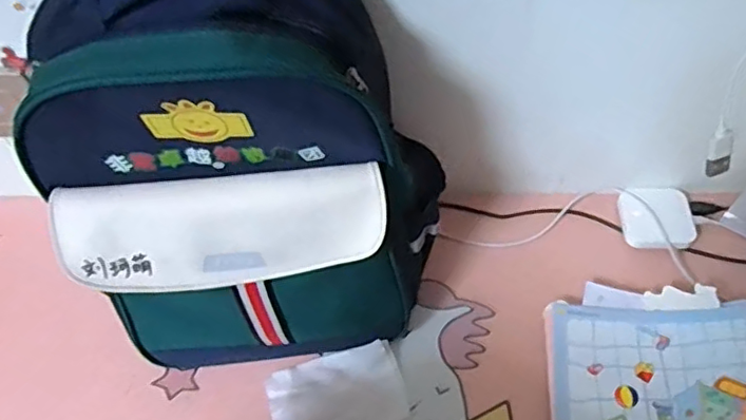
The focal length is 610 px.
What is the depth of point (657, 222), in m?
0.677
